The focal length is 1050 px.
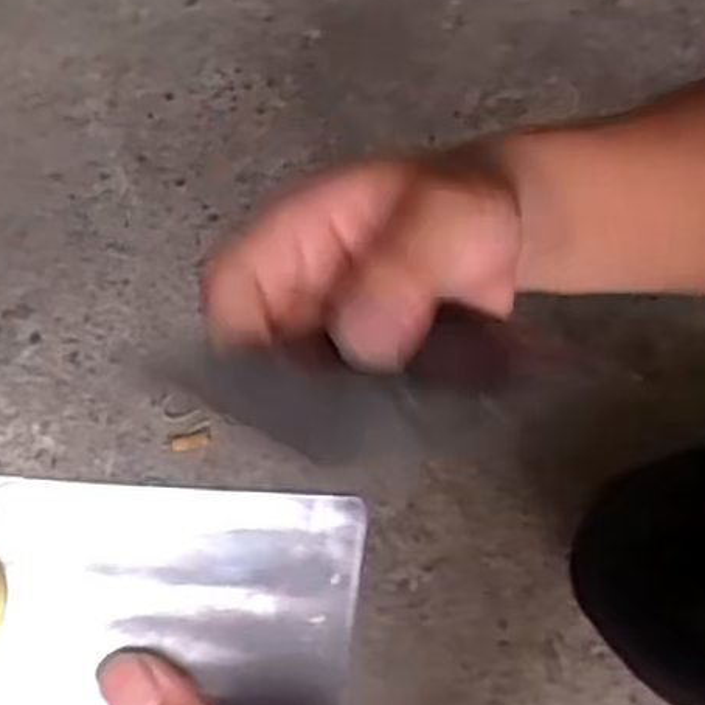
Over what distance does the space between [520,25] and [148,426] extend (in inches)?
21.69

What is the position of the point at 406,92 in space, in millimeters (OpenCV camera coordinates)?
(53, -257, 1022)

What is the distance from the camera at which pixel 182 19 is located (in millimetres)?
1046

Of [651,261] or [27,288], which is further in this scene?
[27,288]

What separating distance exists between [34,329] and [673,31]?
2.253 feet

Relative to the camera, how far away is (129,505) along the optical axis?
277mm

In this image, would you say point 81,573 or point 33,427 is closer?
point 81,573

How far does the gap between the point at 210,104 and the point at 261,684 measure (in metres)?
0.80

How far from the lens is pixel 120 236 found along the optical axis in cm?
94.0

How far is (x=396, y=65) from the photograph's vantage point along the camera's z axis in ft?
3.38

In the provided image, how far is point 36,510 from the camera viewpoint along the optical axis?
0.27 meters

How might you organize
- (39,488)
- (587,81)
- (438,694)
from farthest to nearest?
(587,81) → (438,694) → (39,488)

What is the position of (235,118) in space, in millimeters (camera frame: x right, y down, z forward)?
(-115, -229, 1007)

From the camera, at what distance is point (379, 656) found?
79.9 centimetres

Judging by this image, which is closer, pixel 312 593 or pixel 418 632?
pixel 312 593

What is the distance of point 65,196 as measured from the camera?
967 mm

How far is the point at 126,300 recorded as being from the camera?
91.3 cm

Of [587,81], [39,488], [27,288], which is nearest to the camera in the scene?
[39,488]

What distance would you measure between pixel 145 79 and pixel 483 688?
0.64 m

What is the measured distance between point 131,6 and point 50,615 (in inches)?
35.03

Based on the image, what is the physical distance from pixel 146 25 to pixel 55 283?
30.7cm

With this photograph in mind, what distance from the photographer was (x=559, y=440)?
0.92m

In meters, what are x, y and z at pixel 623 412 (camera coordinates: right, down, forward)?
(0.232, 0.050, 0.927)
